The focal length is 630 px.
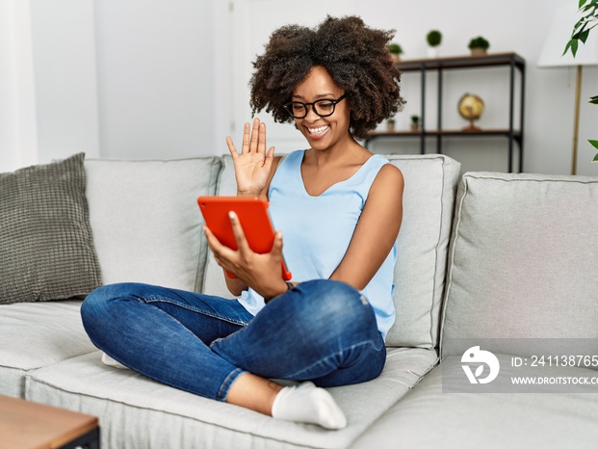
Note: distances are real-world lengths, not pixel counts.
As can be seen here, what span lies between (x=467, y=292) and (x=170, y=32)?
314cm

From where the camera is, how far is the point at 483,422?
1.07 meters

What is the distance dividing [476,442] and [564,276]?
0.57m

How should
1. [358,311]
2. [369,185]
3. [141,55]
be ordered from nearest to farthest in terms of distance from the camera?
[358,311], [369,185], [141,55]

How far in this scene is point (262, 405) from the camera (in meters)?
1.13

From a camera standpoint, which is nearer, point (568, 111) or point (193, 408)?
point (193, 408)

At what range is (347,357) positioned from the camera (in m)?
1.13

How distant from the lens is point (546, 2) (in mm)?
3992

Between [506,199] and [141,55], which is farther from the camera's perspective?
[141,55]

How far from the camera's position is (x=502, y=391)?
4.01ft

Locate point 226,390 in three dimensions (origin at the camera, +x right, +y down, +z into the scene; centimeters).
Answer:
(-13, 31, 117)

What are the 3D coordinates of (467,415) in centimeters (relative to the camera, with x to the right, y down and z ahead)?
(29, 33, 110)

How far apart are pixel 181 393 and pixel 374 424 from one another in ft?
1.22

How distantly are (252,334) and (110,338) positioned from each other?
0.31 metres

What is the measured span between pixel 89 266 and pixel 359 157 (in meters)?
0.96

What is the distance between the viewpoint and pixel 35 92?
273 centimetres

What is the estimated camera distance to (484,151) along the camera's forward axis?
4280mm

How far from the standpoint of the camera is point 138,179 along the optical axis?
204cm

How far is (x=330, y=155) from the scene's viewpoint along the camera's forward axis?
1.53 meters

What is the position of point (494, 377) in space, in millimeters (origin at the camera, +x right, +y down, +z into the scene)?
(402, 314, 1306)

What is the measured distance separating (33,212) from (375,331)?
4.02 ft

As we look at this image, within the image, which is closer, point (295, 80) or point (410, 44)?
point (295, 80)

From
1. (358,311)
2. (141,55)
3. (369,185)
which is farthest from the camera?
(141,55)
